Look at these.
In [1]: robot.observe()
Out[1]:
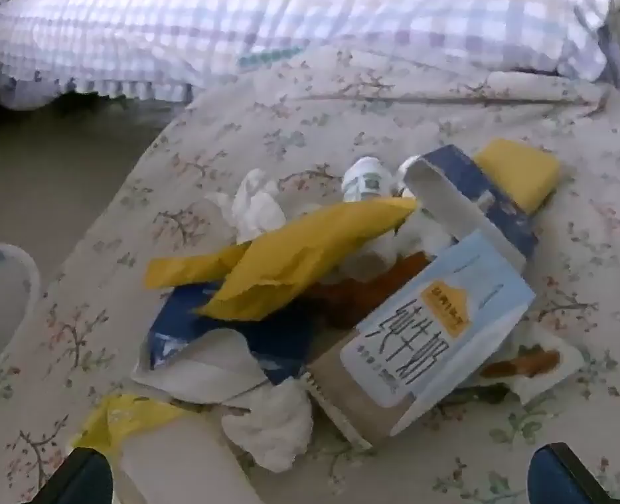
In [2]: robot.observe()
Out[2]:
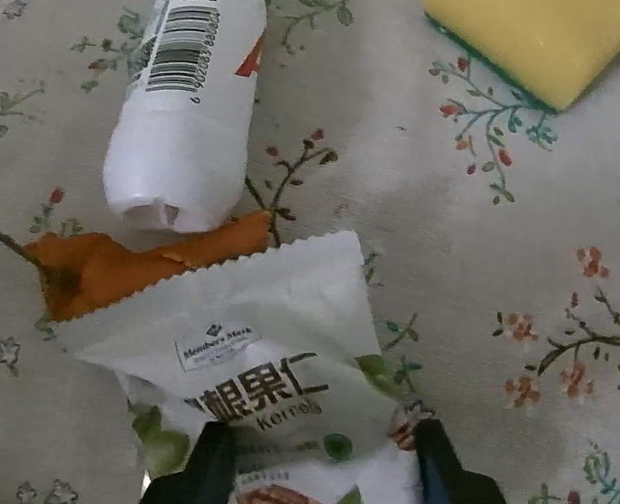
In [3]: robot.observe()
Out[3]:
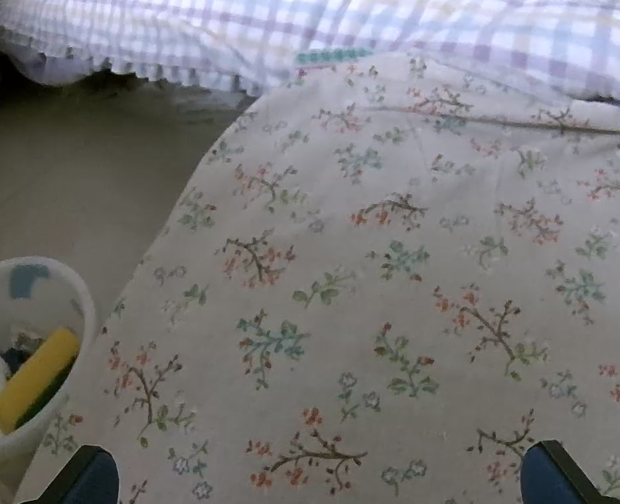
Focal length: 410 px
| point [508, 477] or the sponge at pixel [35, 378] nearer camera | point [508, 477] |
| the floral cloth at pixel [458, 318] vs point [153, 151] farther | point [153, 151] |
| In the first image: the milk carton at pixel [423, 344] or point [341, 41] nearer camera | the milk carton at pixel [423, 344] |
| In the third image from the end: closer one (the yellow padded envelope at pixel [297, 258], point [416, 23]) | the yellow padded envelope at pixel [297, 258] |
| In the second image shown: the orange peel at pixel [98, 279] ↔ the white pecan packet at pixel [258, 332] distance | 49mm |
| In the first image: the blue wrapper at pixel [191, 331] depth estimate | 242mm |
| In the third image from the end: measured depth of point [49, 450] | 211mm |
